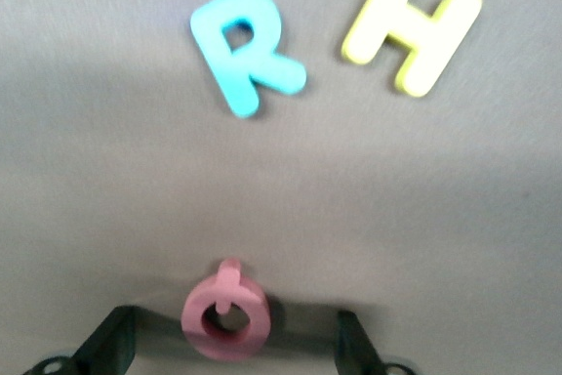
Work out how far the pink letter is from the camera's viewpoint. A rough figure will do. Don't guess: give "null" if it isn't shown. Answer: Maybe 0.14 m.
